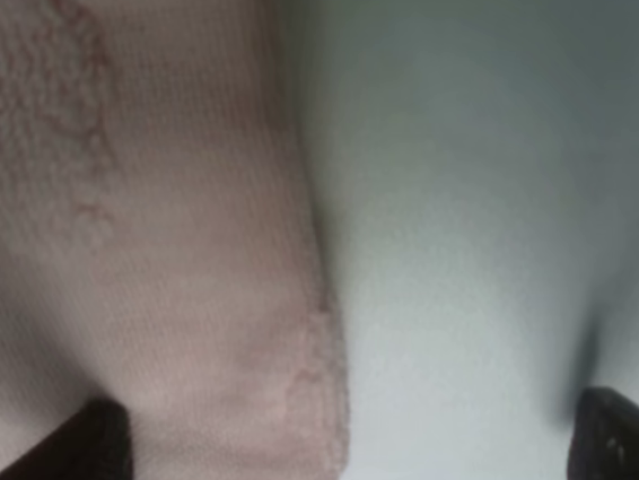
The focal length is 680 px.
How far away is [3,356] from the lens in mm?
111

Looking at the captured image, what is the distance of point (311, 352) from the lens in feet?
0.37

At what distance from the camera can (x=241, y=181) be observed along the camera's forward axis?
9.9cm

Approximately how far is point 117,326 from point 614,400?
0.08 meters

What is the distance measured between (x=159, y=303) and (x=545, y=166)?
62 mm

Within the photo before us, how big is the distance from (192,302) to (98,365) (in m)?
0.02

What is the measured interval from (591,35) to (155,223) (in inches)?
2.59

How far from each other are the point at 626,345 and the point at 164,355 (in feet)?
0.26

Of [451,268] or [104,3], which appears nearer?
[104,3]

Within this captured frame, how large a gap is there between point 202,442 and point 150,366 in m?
0.02

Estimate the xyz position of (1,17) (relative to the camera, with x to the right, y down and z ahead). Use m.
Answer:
(-0.040, -0.028, 0.087)

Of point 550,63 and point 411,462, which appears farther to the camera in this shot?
point 411,462

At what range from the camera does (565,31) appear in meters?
0.09

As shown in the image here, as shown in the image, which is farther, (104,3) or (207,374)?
(207,374)

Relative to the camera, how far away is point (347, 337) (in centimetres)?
11.5

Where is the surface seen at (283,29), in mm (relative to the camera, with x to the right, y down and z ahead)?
(-5, -27, 90)

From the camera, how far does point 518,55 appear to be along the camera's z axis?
3.67 inches

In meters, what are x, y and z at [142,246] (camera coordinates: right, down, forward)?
(-0.027, 0.001, 0.104)

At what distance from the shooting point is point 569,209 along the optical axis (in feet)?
0.34

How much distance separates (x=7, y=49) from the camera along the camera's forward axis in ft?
0.29

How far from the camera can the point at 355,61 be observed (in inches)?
3.66
